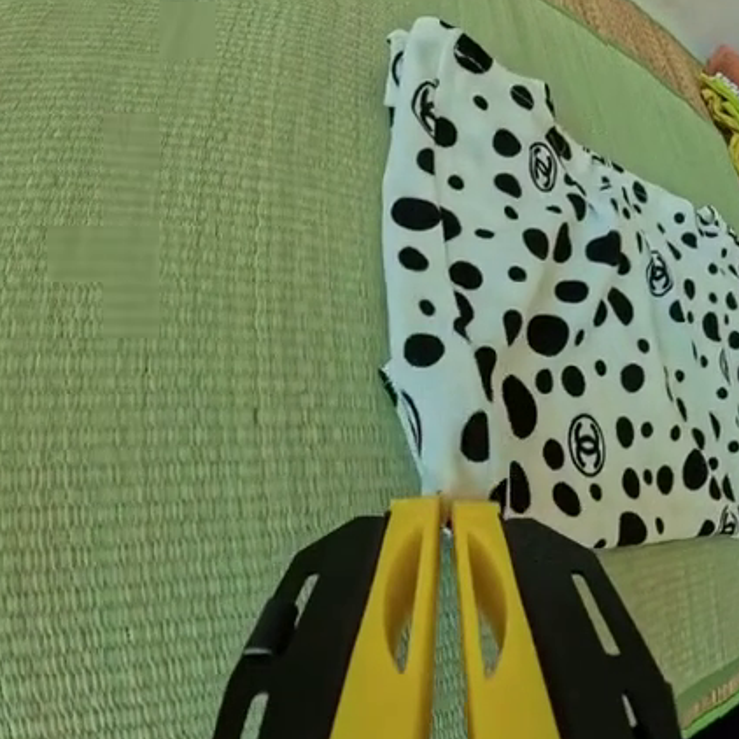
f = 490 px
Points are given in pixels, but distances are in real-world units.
(1) How far off is the point at (309, 505) from the point at (678, 457)?
Solution: about 24.7 cm
(2) is the camera less than 60 cm away from the point at (286, 254)
Write 1 for yes and 0 for no.
Solution: 1
(3) what's the gap in depth from the point at (100, 736) to the point at (657, 330)
Solution: about 18.6 cm
